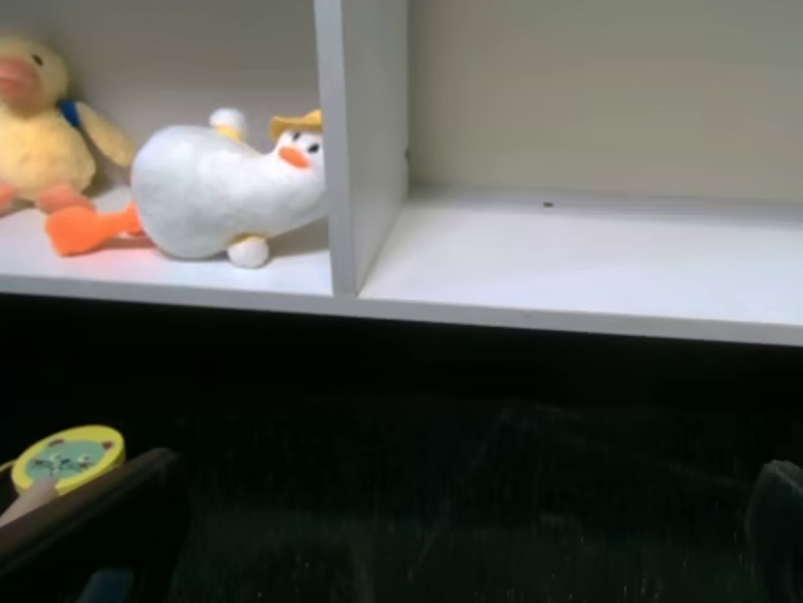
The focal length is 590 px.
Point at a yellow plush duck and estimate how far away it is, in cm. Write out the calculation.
Pixel: (33, 125)
Edge pixels: (8, 36), (38, 206)
Apparent size = sqrt((38 - 8)^2 + (206 - 36)^2) = 173 px
Real size: about 10.9 cm
Depth = focal length * real size / apparent size = 590 * 10.9 / 173 = 37.2 cm
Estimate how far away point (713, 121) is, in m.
0.42
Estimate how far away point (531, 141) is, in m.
0.43
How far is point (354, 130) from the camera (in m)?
0.29
